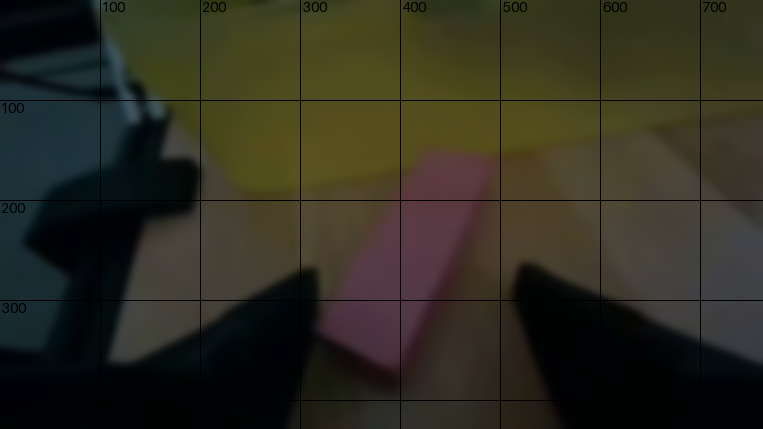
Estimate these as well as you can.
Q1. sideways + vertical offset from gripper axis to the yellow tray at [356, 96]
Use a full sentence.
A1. The lateral and vertical move bringing the gripper in line with the yellow tray at [356, 96] is 19 mm to the left and 49 mm up.

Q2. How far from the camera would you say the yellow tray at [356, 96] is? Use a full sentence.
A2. The picture puts the yellow tray at [356, 96] at a depth of 111 mm.

